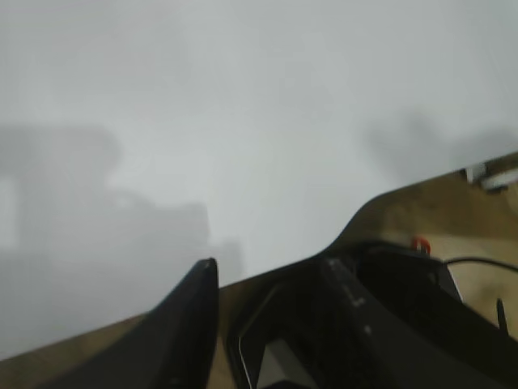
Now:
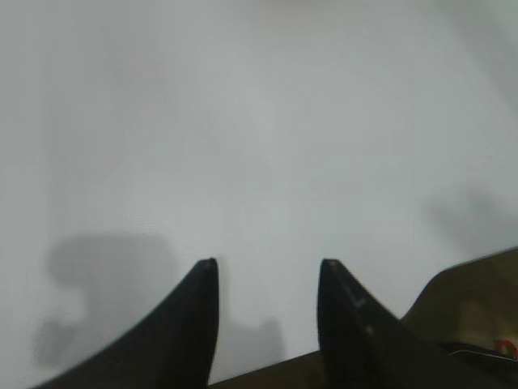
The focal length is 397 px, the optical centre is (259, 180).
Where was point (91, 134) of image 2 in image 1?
out of view
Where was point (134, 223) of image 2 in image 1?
[37, 145]
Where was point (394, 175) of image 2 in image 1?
[337, 96]
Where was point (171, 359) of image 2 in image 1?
on the gripper
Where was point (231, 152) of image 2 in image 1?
[154, 62]
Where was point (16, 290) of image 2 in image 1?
out of view
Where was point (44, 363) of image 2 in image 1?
out of view
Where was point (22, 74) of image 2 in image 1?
out of view
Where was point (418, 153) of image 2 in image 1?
[364, 71]
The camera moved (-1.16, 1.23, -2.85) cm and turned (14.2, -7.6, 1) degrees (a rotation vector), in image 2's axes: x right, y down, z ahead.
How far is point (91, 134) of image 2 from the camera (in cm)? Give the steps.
In image 1: out of view, so can't triangulate
Depth ≈ 31.5 cm
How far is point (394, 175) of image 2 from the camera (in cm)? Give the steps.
In image 1: (337, 96)
Lens distortion: small
With the camera's turn undone = (337, 96) rotated by (-14.2, 7.6, -1) degrees = (391, 193)
Shift in y = 193 − 175 = 18 px
Pixels from centre = 193 − 180 = 13 px
Depth = (focal length × move down − pixels from centre × move ahead) ÷ shift = (397 × 1.23 − 13 × (-2.85)) ÷ 18 = (488.31 − (-37.05)) ÷ 18 = 525.36 ÷ 18 = 29.2 cm
